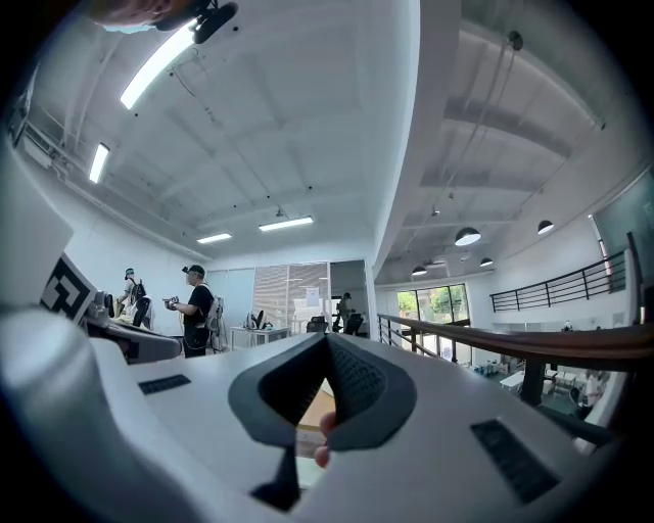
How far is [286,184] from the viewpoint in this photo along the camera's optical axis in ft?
10.403

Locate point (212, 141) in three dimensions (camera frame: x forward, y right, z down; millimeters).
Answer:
(1965, -2034, -2062)

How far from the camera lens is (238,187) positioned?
3.101m

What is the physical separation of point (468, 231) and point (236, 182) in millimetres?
4748

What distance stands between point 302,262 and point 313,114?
3.211 metres

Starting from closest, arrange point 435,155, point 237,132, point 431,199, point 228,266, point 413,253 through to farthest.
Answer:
point 237,132, point 435,155, point 431,199, point 228,266, point 413,253

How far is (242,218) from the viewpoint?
12.851 feet

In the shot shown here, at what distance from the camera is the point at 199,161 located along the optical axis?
2.279 metres

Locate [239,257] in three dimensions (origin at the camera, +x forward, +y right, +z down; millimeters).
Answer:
(4511, -2757, 20)

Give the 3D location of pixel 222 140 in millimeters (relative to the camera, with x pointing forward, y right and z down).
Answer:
(2004, -1830, -2055)

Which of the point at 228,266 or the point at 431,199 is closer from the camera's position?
the point at 431,199

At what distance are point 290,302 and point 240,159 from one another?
339.3 cm

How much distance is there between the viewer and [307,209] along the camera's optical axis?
387.6cm

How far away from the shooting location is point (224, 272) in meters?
4.445

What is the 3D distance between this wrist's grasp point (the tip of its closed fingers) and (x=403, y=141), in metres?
1.339

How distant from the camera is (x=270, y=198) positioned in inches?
140.02

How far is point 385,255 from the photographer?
9.613ft

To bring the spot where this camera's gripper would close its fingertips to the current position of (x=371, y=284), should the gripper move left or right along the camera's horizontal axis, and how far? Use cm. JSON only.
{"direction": "right", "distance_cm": 106.5}

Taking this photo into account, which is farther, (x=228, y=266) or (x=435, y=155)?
(x=228, y=266)

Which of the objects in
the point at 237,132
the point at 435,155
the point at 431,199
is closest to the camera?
the point at 237,132

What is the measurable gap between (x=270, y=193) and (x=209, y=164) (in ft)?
4.798

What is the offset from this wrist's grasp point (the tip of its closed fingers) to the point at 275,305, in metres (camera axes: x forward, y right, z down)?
(3.694, -1.325, 1.215)

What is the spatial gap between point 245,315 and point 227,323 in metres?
0.728

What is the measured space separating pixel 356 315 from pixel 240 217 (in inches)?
160.94

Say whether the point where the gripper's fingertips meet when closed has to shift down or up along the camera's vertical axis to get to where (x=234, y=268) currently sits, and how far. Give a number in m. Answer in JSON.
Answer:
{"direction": "down", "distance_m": 0.288}

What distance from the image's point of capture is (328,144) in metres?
2.335
